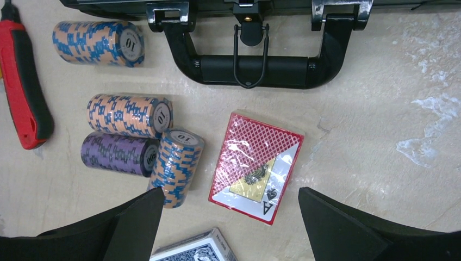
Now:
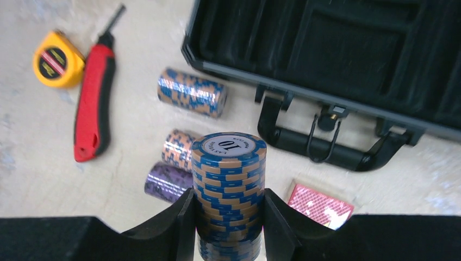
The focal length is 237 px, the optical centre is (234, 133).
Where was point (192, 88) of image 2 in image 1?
[86, 37]
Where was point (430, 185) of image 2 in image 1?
[419, 82]
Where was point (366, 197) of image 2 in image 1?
[334, 118]
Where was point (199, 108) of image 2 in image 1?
[103, 58]
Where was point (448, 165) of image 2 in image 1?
[441, 46]
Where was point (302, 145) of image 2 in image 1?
[230, 70]
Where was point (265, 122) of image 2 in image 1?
[179, 54]
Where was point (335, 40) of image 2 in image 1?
out of view
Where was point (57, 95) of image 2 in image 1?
out of view
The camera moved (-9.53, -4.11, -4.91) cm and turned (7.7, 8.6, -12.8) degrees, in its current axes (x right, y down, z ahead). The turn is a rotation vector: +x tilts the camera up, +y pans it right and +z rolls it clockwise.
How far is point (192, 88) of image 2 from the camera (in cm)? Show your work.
Match in image 1: (86, 37)
Lens distortion: small
Without the rotation = (86, 37) rotated by (-7.7, -8.6, 12.8) degrees = (66, 29)
Parallax in x = 66 - 192 = -126 px
Pixels from centre = 66 - 234 = -168 px
Depth = (focal length × move right - pixels from centre × move ahead) / parallax = (237 × (-9.53) - (-168) × (-4.91)) / (-126) = (-2258.61 - 824.88) / (-126) = -3083.49 / (-126) = 24.5 cm
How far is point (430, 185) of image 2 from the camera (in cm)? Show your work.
Match in image 1: (419, 82)
Lens distortion: small
Without the rotation = (419, 82) rotated by (-7.7, -8.6, 12.8) degrees = (369, 152)
Parallax in x = 369 - 430 = -61 px
Pixels from centre = 369 - 234 = 135 px
Depth = (focal length × move right - pixels from centre × move ahead) / parallax = (237 × (-9.53) - 135 × (-4.91)) / (-61) = (-2258.61 - (-662.85)) / (-61) = -1595.76 / (-61) = 26.2 cm
